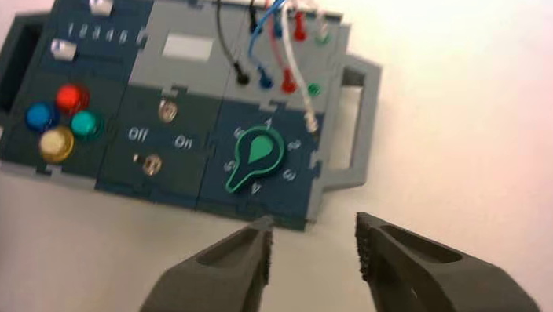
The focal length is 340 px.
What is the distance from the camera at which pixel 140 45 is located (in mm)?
350

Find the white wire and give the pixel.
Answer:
[294, 67]

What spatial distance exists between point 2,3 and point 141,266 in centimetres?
42.6

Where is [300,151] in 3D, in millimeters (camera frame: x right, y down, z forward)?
(23, -4, 306)

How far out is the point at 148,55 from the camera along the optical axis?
34.6 cm

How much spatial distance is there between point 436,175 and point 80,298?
0.427 meters

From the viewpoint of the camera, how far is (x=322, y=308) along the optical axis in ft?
1.146

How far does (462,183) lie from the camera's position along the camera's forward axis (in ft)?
1.202

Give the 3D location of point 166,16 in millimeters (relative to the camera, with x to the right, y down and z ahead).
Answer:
(-113, -144, 356)

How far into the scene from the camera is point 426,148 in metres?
0.381

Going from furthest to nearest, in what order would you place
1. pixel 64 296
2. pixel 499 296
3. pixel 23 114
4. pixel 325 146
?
pixel 64 296, pixel 23 114, pixel 325 146, pixel 499 296

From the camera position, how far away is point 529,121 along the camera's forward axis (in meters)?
0.374

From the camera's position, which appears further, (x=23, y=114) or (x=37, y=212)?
(x=37, y=212)

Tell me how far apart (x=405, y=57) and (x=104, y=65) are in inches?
13.44

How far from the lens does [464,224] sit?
0.355m

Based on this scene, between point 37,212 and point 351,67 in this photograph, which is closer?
point 351,67

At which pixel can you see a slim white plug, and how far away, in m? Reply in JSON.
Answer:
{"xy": [311, 121], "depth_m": 0.284}

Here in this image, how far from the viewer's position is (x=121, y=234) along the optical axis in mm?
393

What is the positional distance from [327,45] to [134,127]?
8.01 inches
